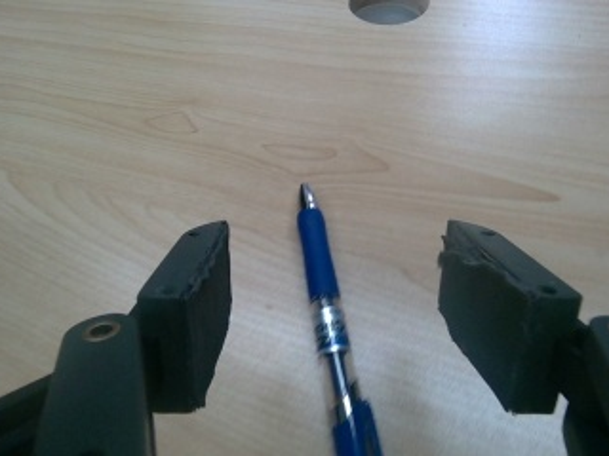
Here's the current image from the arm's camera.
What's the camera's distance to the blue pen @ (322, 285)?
15.1 cm, roughly.
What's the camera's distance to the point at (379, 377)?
14.2 cm, roughly.
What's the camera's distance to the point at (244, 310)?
15.9 cm, roughly.
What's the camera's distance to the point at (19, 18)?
28.8 cm, roughly.
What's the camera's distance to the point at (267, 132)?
20.7 cm, roughly.
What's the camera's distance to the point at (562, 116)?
19.6 cm, roughly.
